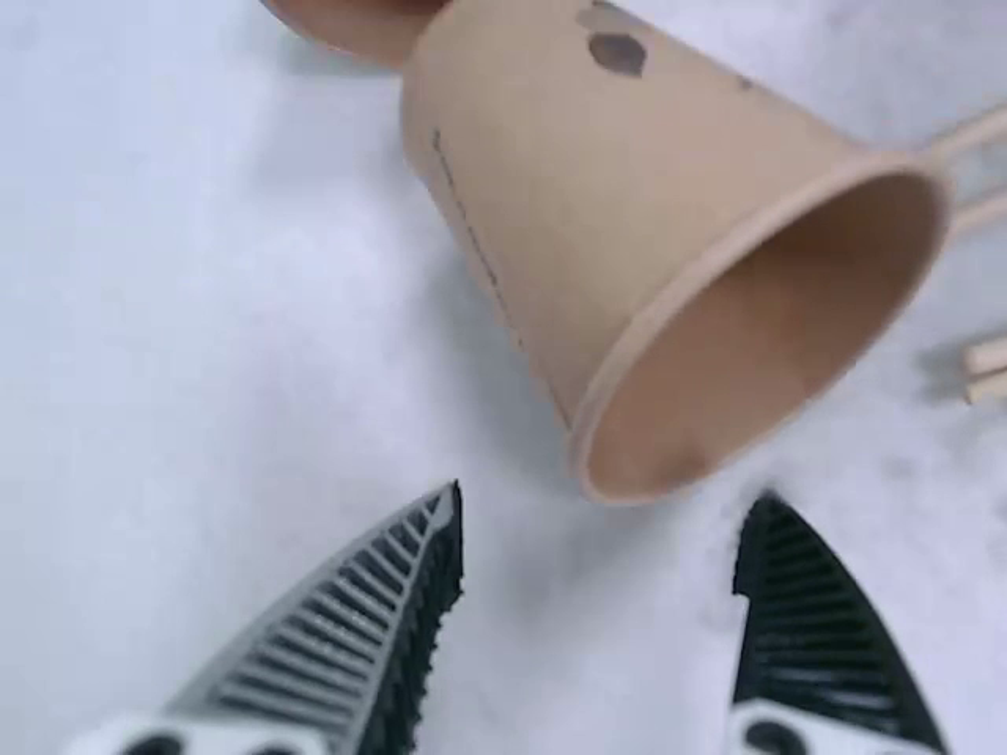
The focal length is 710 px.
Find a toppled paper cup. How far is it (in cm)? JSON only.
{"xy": [663, 268], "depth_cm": 9.5}
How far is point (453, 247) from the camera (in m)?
0.187
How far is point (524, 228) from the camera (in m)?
0.116
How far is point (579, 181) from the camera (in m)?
0.108
